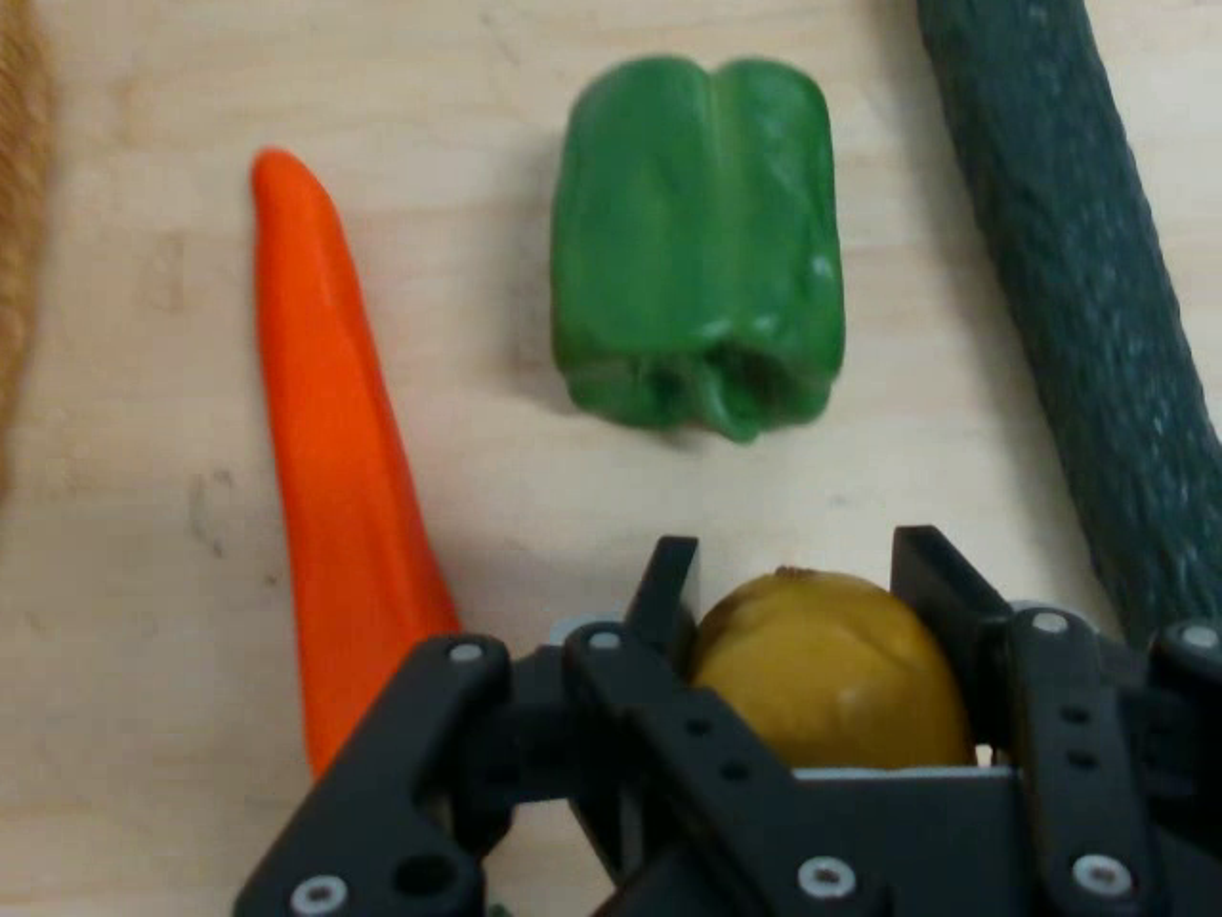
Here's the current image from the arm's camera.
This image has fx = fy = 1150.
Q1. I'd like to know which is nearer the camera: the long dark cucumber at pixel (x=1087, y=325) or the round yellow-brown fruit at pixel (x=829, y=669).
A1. round yellow-brown fruit

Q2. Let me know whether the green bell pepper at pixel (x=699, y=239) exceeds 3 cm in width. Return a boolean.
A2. true

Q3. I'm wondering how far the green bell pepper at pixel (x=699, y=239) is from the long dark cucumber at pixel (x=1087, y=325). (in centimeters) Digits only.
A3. 9.6

